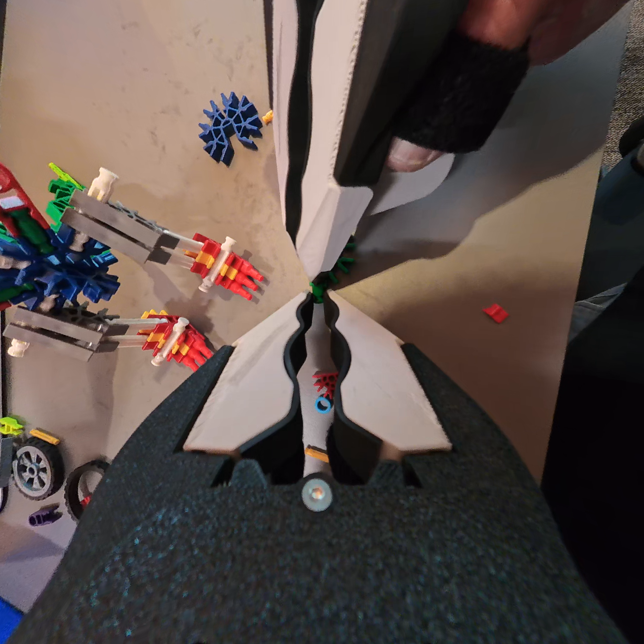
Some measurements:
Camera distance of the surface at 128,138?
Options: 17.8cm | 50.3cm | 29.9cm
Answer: 17.8cm
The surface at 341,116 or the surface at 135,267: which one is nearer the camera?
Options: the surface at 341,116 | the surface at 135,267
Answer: the surface at 341,116
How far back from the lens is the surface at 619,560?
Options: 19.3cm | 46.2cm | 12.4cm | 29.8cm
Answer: 12.4cm
